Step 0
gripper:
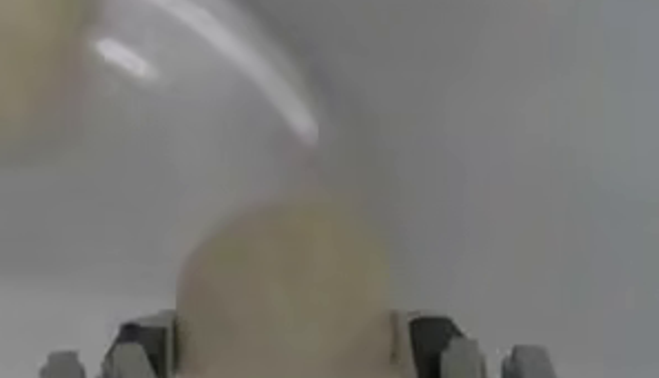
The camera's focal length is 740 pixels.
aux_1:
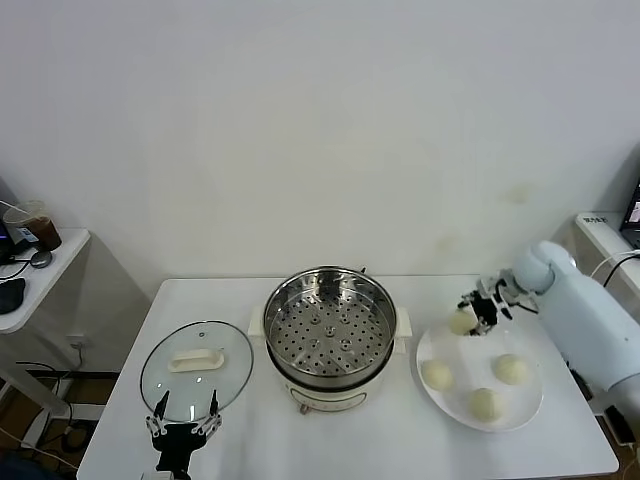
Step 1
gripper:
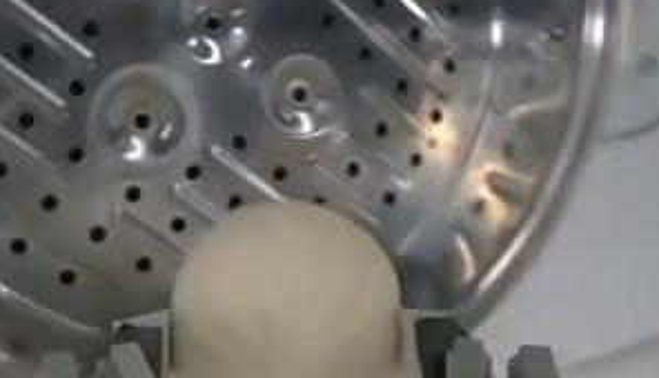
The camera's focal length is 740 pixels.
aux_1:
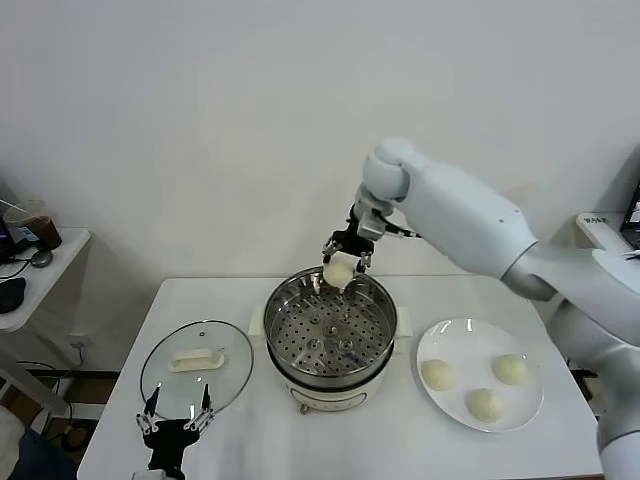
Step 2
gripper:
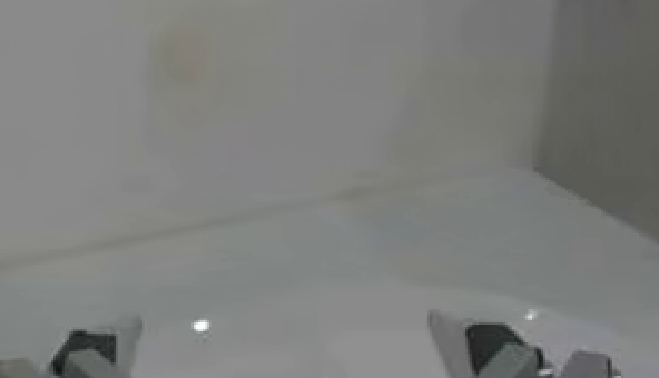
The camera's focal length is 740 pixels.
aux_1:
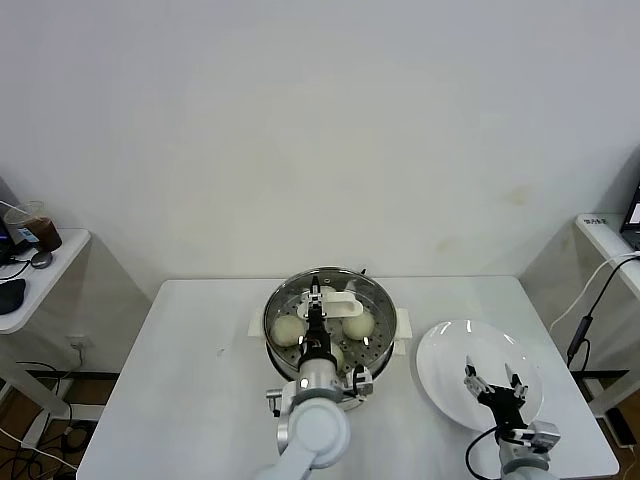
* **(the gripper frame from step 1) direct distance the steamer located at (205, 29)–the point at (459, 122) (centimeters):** 13.0
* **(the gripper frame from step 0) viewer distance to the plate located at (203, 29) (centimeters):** 27.6
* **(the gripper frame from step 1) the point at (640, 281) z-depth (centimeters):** 63.5
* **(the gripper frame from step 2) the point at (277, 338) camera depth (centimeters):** 40.5
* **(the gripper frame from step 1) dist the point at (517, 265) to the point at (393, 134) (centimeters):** 8.6
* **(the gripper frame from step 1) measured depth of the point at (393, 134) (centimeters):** 35.6
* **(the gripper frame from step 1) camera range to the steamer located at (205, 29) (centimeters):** 31.4
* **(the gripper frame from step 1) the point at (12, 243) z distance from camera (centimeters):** 30.2
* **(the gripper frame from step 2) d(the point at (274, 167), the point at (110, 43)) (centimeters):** 16.5
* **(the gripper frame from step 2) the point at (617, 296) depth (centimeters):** 44.9
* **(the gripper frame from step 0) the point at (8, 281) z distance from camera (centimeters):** 26.5
